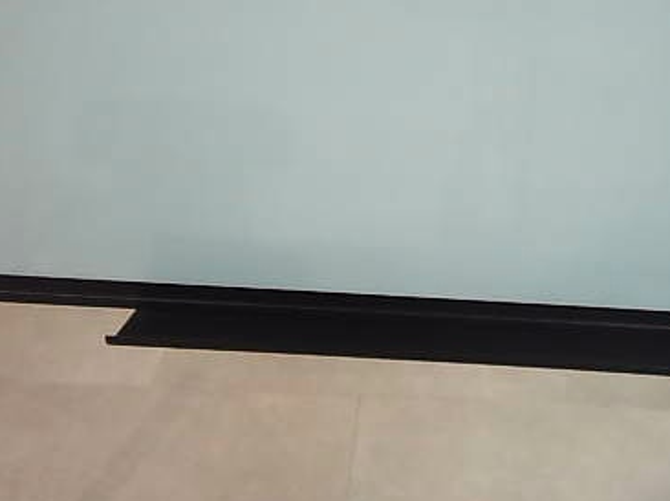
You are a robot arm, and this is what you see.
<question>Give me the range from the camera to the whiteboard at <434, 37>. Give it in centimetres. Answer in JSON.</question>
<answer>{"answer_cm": 54.2}</answer>
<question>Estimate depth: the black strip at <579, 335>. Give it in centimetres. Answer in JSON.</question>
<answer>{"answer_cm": 63.3}</answer>
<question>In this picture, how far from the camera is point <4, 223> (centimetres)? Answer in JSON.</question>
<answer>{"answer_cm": 68.0}</answer>
